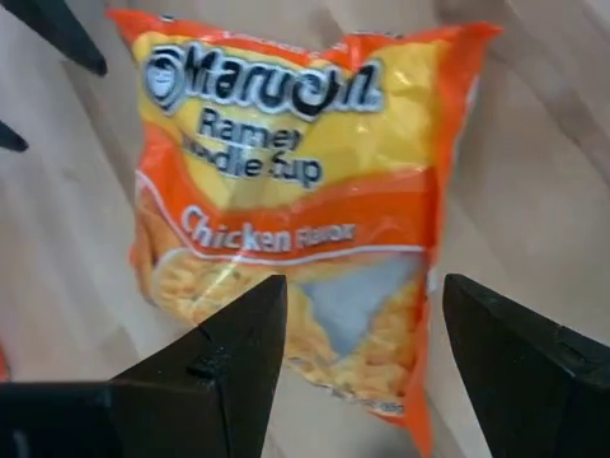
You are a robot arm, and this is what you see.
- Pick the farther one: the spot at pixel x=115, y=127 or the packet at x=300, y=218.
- It would be the spot at pixel x=115, y=127.
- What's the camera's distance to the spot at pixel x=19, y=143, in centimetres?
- 15.2 cm from the camera.
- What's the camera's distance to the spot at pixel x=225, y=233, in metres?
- The depth is 0.134 m.
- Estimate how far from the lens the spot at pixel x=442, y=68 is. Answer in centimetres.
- 10.1 cm from the camera.
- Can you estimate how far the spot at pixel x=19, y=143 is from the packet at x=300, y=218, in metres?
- I get 0.107 m.
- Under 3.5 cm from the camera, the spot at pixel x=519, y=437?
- no
